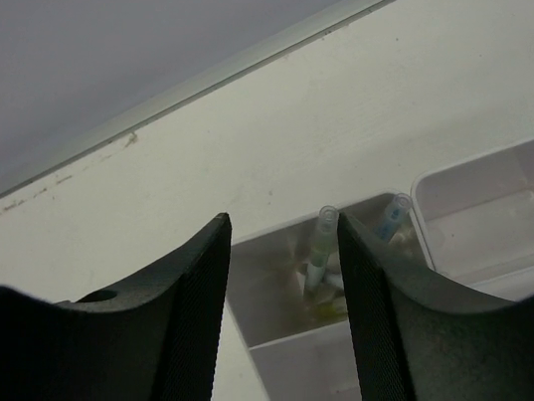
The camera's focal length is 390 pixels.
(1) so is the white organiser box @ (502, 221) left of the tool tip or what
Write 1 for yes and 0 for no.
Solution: 0
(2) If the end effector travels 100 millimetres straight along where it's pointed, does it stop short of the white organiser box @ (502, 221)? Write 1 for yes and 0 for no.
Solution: 0
